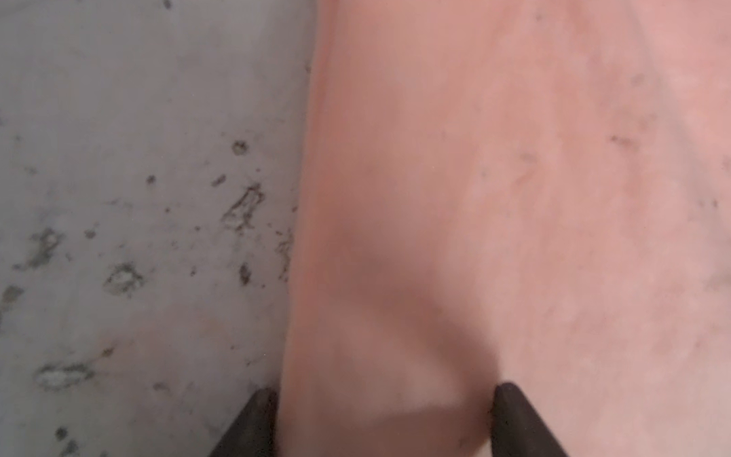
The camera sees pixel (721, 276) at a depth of 9.8 cm.
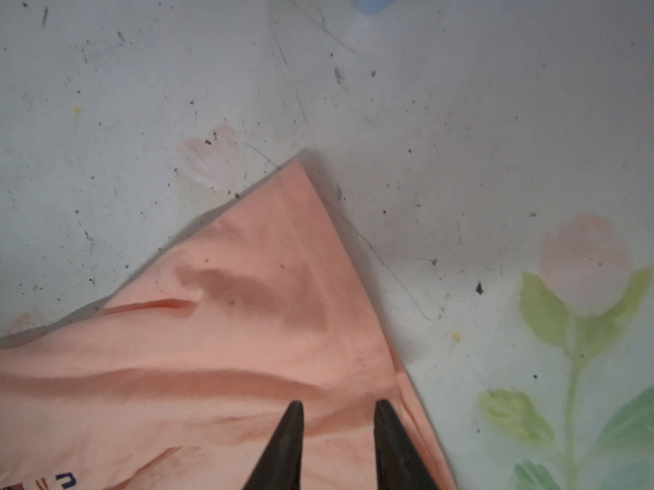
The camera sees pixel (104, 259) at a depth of 17.5 cm.
